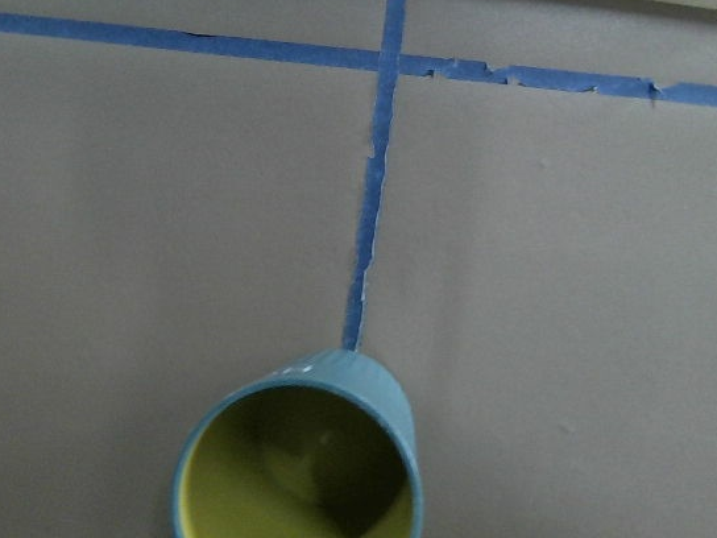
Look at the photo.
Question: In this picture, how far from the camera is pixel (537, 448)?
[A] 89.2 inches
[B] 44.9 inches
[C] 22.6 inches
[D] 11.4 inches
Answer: [D] 11.4 inches

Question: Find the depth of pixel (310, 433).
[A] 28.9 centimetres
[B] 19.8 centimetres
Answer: [A] 28.9 centimetres

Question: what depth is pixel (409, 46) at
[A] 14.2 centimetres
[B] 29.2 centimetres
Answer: [B] 29.2 centimetres

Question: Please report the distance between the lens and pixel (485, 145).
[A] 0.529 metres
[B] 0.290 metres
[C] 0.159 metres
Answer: [B] 0.290 metres

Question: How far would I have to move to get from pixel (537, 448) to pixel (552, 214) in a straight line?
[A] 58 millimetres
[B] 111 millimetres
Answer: [B] 111 millimetres

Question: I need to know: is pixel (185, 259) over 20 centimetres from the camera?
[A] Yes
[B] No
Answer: [A] Yes

